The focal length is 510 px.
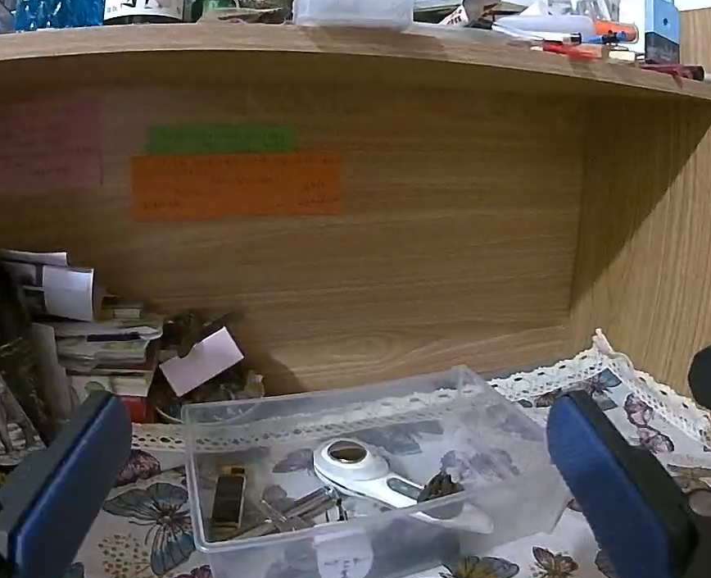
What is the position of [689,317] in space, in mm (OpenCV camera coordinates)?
(345, 36, 437)

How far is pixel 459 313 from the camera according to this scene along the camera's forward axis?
1.930 feet

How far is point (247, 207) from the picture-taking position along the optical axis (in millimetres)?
477

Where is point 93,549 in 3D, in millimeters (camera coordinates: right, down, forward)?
(-187, 193, 293)

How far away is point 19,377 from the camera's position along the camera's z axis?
0.913ft

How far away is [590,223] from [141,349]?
20.59 inches

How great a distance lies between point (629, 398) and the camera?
50.8 centimetres

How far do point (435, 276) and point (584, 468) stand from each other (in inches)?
18.80

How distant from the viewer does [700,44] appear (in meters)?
0.366

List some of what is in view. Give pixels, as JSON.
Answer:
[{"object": "clear plastic box", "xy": [251, 567]}]

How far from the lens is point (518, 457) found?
0.401m

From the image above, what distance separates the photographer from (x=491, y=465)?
16.82 inches

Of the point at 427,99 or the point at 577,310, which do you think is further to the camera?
the point at 577,310

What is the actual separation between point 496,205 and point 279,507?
39.7cm

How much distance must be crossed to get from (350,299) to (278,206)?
0.421 feet

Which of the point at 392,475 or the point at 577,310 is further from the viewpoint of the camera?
the point at 577,310

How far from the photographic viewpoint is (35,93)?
1.226 feet

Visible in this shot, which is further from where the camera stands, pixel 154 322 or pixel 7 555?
pixel 154 322
